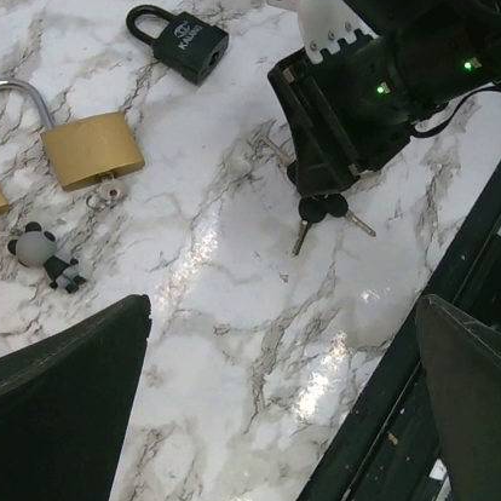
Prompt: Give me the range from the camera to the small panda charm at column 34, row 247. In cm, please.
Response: Depth: 33.8 cm.

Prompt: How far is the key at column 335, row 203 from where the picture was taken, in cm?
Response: The camera is 43.0 cm from the key at column 335, row 203.

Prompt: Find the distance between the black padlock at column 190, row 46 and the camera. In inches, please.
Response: Looks like 16.5 in.

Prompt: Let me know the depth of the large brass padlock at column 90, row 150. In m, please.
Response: I'd estimate 0.374 m.

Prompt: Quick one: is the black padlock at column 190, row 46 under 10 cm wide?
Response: Yep.

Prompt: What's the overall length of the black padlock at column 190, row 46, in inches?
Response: About 3.6 in.

